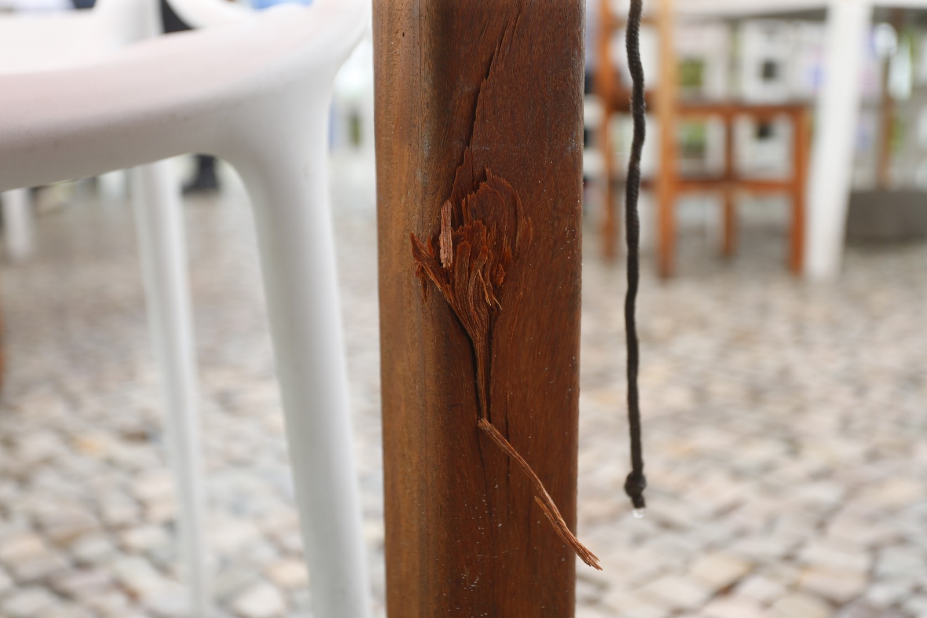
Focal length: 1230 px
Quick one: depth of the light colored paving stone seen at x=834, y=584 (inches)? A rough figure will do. 61 inches
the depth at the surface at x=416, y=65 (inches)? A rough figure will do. 35 inches
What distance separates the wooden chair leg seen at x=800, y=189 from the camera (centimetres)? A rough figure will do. 328 centimetres
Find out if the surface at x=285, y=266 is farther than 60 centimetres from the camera yes
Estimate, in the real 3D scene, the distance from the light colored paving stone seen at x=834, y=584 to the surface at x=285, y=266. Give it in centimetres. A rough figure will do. 91 centimetres
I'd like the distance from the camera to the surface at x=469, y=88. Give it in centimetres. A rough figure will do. 89 centimetres
